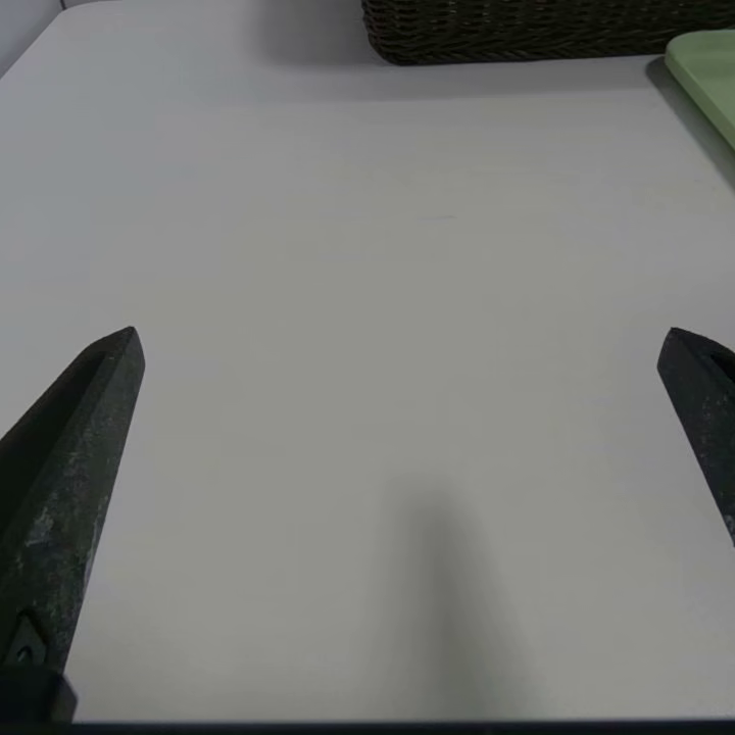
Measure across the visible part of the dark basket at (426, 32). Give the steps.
Physical size: about 19.8 cm
Opposite edges: (368, 32), (686, 32)
Size in pixels = 686 - 368 = 318 px
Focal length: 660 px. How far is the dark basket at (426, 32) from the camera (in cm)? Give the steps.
Distance from the camera = focal length * physical size / size in pixels = 660 * 19.8 / 318 = 41.1 cm
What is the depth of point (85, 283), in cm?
28.3
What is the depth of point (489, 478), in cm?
20.4
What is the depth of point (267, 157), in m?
0.34
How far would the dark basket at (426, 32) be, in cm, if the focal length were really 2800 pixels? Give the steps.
Distance from the camera = focal length * physical size / size in pixels = 2800 * 19.8 / 318 = 174.3 cm
